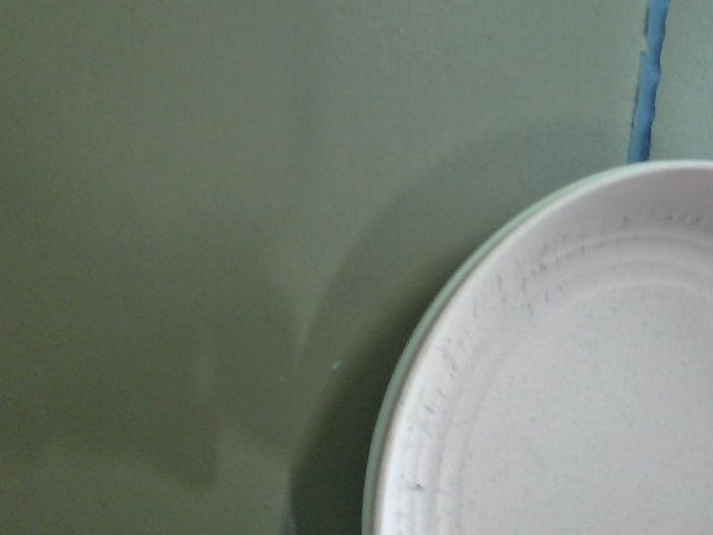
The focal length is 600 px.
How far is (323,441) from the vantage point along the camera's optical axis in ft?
0.656

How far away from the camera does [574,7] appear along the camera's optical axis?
225mm

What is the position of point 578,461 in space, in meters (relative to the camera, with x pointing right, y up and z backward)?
(0.079, -0.070, -0.216)

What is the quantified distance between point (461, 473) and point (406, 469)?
0.027 metres

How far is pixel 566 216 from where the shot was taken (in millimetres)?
192

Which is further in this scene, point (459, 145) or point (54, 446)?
point (459, 145)

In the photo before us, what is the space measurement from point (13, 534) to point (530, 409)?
17.0 cm

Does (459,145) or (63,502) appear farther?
(459,145)

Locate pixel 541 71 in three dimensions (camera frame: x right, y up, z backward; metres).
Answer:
(0.067, 0.071, -0.221)

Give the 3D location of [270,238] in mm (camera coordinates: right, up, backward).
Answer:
(-28, 9, -195)

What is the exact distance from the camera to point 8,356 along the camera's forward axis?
174 millimetres

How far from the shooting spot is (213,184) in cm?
19.0

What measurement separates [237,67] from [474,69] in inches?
3.27

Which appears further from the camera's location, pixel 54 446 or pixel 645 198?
pixel 645 198

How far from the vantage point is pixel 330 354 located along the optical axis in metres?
0.201

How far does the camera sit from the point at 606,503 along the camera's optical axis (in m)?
0.219

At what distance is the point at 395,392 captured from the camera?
0.191 metres

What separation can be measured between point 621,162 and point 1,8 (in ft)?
0.705

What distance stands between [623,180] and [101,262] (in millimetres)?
164

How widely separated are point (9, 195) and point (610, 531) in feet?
0.759

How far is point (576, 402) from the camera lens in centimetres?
21.6
